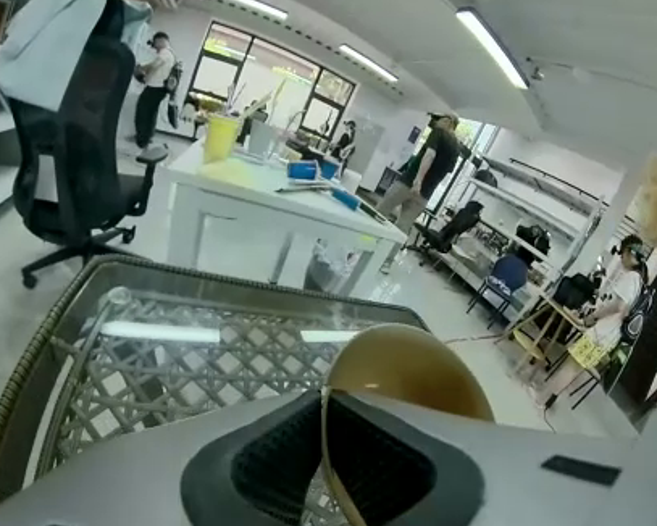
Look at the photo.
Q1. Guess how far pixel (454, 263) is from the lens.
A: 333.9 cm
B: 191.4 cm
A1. A

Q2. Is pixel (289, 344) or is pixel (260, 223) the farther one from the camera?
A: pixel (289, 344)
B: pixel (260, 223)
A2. B

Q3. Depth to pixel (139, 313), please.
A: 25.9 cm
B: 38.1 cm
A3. A

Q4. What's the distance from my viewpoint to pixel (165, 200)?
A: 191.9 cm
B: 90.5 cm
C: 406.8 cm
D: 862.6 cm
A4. A

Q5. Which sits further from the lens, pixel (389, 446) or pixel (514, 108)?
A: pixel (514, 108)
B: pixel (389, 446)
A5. A

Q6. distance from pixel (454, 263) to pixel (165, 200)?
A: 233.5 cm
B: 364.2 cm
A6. B

